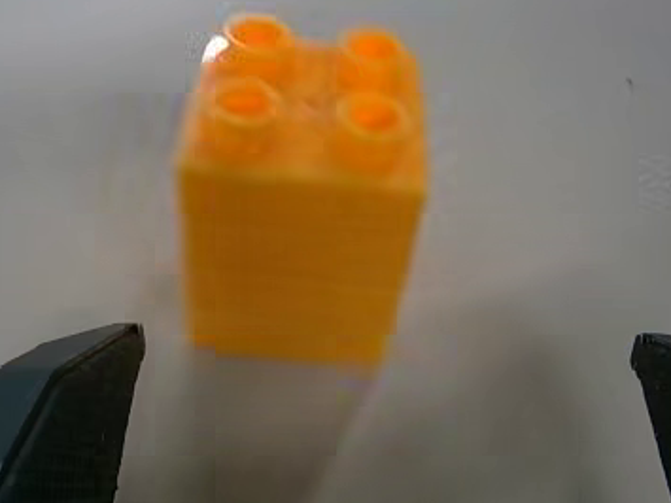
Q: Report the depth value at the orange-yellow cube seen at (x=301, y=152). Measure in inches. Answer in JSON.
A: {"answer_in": 4.0}
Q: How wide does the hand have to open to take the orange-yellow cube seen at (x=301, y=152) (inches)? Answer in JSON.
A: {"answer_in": 1.3}
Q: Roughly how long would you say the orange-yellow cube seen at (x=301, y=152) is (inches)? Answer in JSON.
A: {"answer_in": 2.0}
